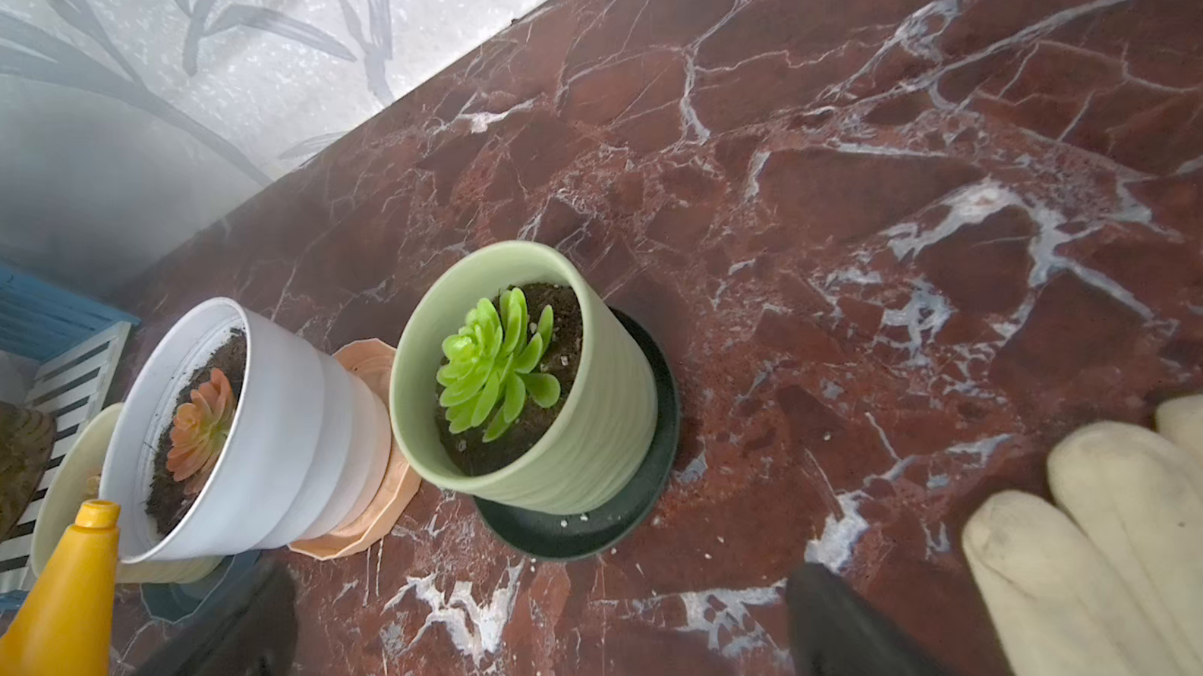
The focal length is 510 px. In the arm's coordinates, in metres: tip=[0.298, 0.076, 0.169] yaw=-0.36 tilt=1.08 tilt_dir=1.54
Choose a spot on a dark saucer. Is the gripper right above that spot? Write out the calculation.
Dark saucer: pixel (646, 509)
Where the gripper would land: (739, 597)
Offset right in the picture ~ -0.031 m
Offset up in the picture ~ 0.032 m
Picture right, in the arm's axes = (cos(yaw), sin(yaw)) = (cos(-0.36), sin(-0.36)) = (0.936, -0.352)
Picture up, in the arm's axes = (-sin(yaw), cos(yaw)) = (0.352, 0.936)
Move = offset right * picture right + offset up * picture up = -0.031 * (0.936, -0.352) + 0.032 * (0.352, 0.936) = (-0.018, 0.041) m
Target = tip + move = (0.298, 0.076) + (-0.018, 0.041) = (0.280, 0.117) m
Length of the move = sqrt((-0.018)**2 + 0.041**2) = 0.045 m
Lined up (within 0.02 m)? 0.045 >= 0.02, so no
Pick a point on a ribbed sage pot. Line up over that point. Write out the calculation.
Ribbed sage pot: pixel (599, 429)
Where the gripper would land: (739, 597)
Offset right in the picture ~ -0.029 m
Offset up in the picture ~ 0.053 m
Picture right, in the arm's axes = (cos(yaw), sin(yaw)) = (cos(-0.36), sin(-0.36)) = (0.936, -0.352)
Picture up, in the arm's axes = (-sin(yaw), cos(yaw)) = (0.352, 0.936)
Move = offset right * picture right + offset up * picture up = -0.029 * (0.936, -0.352) + 0.053 * (0.352, 0.936) = (-0.008, 0.060) m
Target = tip + move = (0.298, 0.076) + (-0.008, 0.060) = (0.290, 0.136) m
Length of the move = sqrt((-0.008)**2 + 0.060**2) = 0.061 m
Lined up before moving (within 0.02 m)? 0.061 >= 0.02, so no
